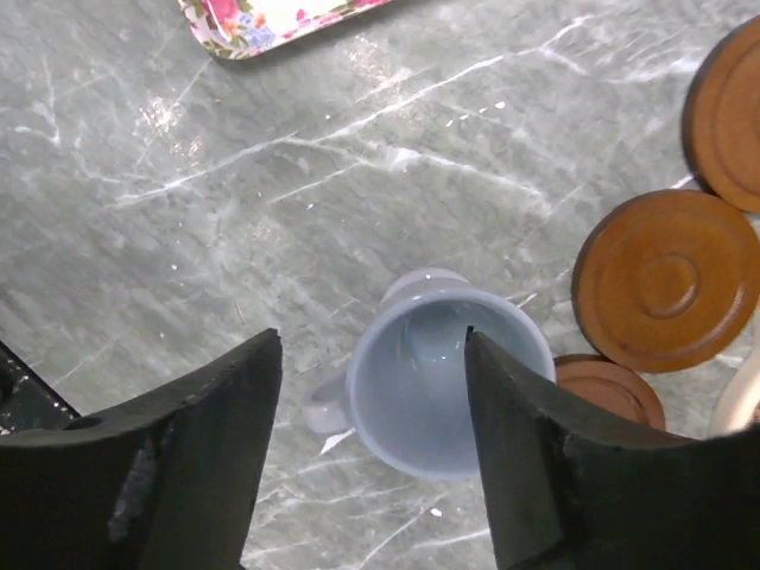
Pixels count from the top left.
Estimate the mug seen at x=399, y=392's position minus the fingertip point, component-wise along the camera axes x forward, y left, z up, in inches. (3.3, -0.4, -1.4)
